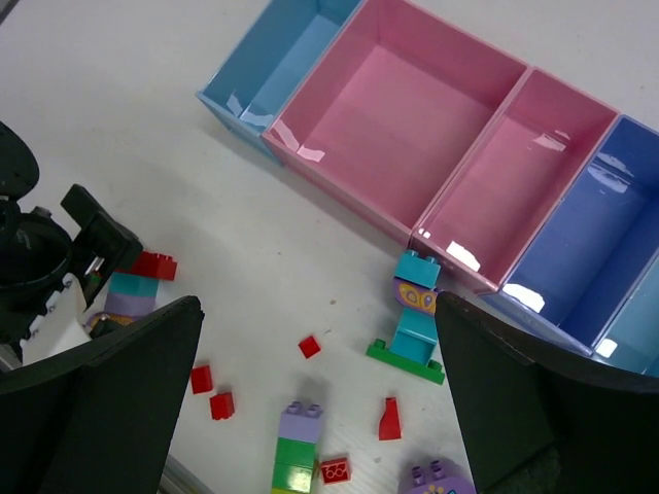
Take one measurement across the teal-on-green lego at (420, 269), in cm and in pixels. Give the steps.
True span ~ 3.1 cm
Edges: (399, 262), (438, 275)
Apparent span = sqrt((438 - 399)**2 + (275 - 262)**2) = 41 px
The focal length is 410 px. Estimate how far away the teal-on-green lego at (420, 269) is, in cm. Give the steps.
Distance from the camera = focal length * true span / apparent span = 410 * 3.1 / 41 = 31.0 cm
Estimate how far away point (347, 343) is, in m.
0.375
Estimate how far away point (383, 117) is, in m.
0.399
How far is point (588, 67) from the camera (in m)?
0.382
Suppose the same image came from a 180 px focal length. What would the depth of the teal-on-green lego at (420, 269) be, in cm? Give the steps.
Distance from the camera = focal length * true span / apparent span = 180 * 3.1 / 41 = 13.6 cm
